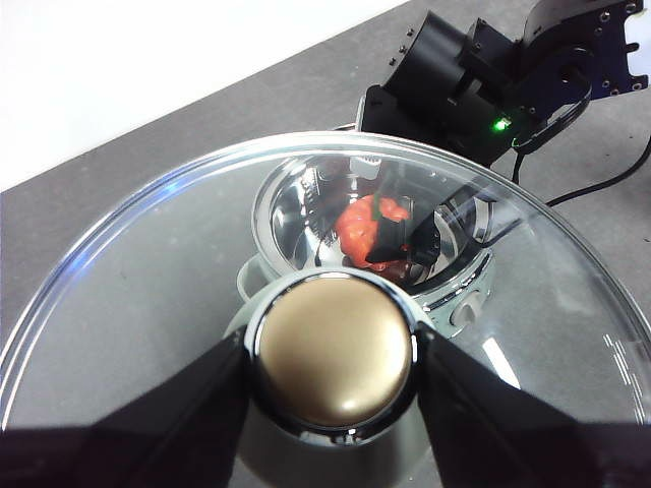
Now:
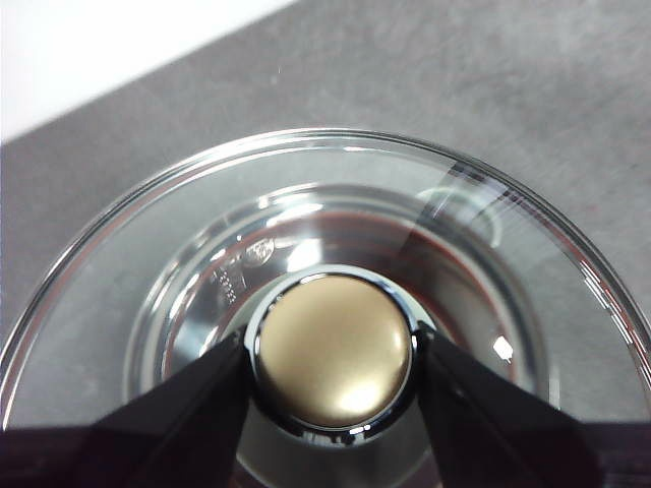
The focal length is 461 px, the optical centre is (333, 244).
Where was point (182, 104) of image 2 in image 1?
[285, 91]
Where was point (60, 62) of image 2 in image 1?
[206, 59]
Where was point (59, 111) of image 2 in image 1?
[201, 95]
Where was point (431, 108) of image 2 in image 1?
hidden
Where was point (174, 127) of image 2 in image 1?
[279, 106]
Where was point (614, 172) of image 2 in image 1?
[613, 139]
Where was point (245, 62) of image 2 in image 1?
[332, 62]
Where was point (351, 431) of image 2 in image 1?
moved
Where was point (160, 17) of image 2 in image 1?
[274, 29]
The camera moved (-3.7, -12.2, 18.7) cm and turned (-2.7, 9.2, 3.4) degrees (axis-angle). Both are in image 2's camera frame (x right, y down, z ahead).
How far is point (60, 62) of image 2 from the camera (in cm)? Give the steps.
Same point in image 1: (206, 59)
Lens distortion: small
Without the rotation = (206, 59) rotated by (2.7, -9.2, -3.4) degrees = (106, 31)
Shift in x = 106 - 60 = 46 px
Pixels from centre = 106 - 333 = -227 px
Depth = (focal length · move right - pixels from centre · move ahead) / shift = (461 · (-3.7) - (-227) · 18.7) / 46 = (-1705.7 - (-4244.9)) / 46 = 2539.2 / 46 = 55.2 cm
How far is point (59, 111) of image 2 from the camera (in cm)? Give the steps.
Same point in image 1: (201, 95)
Lens distortion: small
Without the rotation = (201, 95) rotated by (2.7, -9.2, -3.4) degrees = (103, 71)
Shift in x = 103 - 59 = 44 px
Pixels from centre = 103 - 333 = -230 px
Depth = (focal length · move right - pixels from centre · move ahead) / shift = (461 · (-3.7) - (-230) · 18.7) / 44 = (-1705.7 - (-4301)) / 44 = 2595.3 / 44 = 59.0 cm
